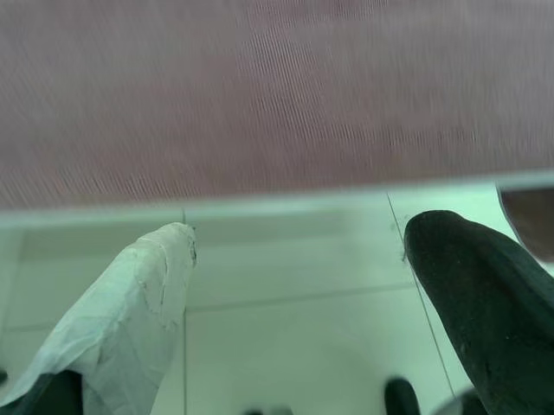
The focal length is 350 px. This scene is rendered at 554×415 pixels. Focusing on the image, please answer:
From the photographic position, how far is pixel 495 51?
0.148m

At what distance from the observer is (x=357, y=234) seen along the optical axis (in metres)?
0.968

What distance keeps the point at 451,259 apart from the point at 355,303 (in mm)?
816

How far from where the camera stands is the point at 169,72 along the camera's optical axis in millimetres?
132

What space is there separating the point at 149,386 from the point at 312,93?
4.23 inches

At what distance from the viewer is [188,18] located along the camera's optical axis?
144mm

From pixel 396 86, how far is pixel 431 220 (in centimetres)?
6.5

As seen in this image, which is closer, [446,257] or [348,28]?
[446,257]

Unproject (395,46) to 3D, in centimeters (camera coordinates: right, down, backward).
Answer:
(4.6, -6.6, -14.7)

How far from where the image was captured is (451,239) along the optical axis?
8.3 centimetres

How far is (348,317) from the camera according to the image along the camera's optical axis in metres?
0.836

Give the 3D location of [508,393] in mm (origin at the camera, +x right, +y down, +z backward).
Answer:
(40, 34, -63)

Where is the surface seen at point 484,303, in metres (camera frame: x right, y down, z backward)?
(0.039, 0.019, -0.068)

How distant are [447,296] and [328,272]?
0.836m

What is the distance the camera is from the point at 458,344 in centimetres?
7.6

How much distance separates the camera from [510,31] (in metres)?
0.154

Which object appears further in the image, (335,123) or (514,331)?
(335,123)

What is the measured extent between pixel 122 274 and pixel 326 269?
86.0cm

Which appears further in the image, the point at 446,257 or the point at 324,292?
the point at 324,292

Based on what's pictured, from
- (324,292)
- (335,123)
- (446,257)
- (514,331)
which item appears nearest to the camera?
(514,331)

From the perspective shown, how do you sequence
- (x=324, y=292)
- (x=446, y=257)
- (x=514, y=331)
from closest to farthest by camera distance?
(x=514, y=331) < (x=446, y=257) < (x=324, y=292)

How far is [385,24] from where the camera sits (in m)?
0.152
